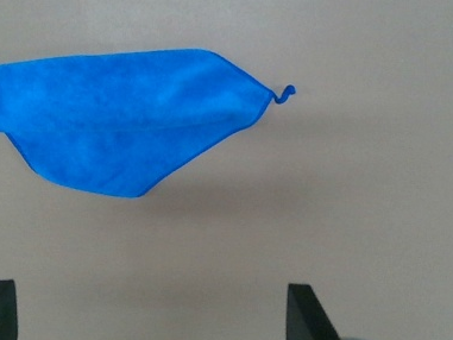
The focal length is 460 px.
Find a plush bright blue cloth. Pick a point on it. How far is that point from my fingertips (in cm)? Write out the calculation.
Where the fingertips would meet: pixel (155, 293), depth ~ 16.4 cm
Plush bright blue cloth: pixel (105, 124), depth ~ 53.8 cm
Forward = object depth - fingertip depth = 53.8 - 16.4 = 37.4 cm
Right of the fingertips ~ -8.4 cm
Down from the fingertips ~ -6.1 cm
Total distance = sqrt(forward**2 + right**2 + down**2) = sqrt(37.4**2 + (-8.4)**2 + (-6.1)**2) = 38.8 cm
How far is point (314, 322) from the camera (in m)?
0.12
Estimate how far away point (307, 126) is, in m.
0.54
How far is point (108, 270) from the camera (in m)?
0.57
